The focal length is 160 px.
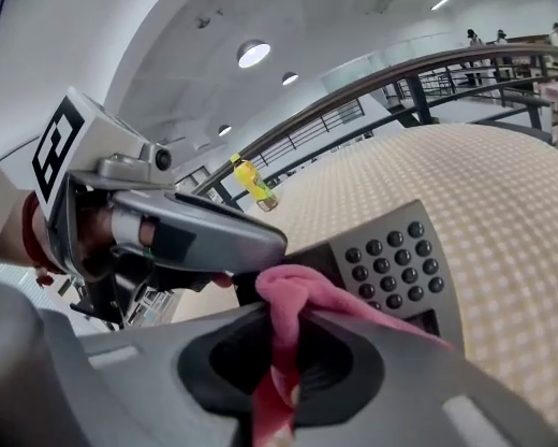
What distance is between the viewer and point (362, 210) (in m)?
0.27

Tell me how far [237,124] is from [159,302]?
243.00 inches

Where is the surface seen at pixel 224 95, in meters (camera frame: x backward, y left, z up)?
(-4.129, 1.731, 3.952)

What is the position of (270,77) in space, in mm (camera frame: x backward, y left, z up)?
(-4215, 330, 4735)

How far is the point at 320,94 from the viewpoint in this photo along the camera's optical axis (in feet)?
16.02

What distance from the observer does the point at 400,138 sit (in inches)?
15.01

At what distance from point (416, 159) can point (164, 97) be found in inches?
193.85

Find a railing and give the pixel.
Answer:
(425, 71)

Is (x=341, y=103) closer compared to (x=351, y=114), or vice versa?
(x=341, y=103)

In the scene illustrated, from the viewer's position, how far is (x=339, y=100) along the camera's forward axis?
2.416ft

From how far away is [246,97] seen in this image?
15.150 ft

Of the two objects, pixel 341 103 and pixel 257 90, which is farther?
pixel 257 90

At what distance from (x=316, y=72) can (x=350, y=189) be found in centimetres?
672.7

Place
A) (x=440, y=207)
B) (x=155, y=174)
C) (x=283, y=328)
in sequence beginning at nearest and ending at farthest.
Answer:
1. (x=283, y=328)
2. (x=155, y=174)
3. (x=440, y=207)

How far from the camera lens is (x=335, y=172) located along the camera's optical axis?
0.46 metres

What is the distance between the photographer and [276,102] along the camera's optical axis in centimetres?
519.7

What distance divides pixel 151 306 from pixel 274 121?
676.4 cm

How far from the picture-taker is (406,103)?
11.423 feet

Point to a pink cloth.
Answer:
(285, 287)
